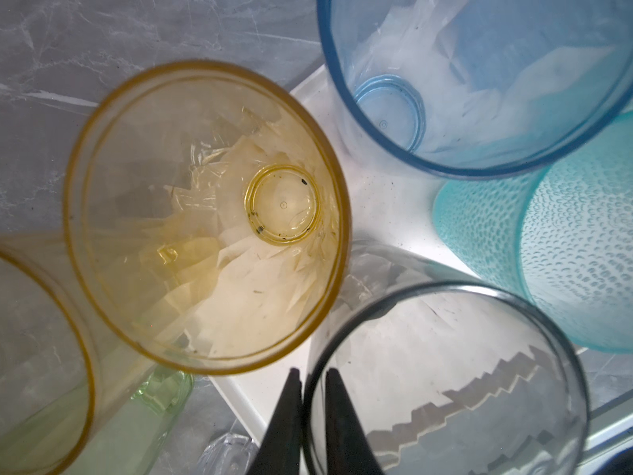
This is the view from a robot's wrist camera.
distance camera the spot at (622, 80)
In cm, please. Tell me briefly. From the lens, the spot at (622, 80) is about 6.4 centimeters away.
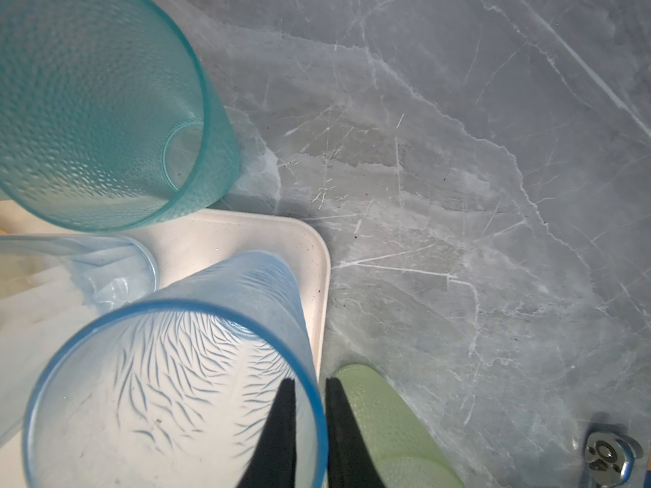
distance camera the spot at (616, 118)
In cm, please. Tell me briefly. From the lens, the spot at (616, 118) is about 23.7 centimeters away.
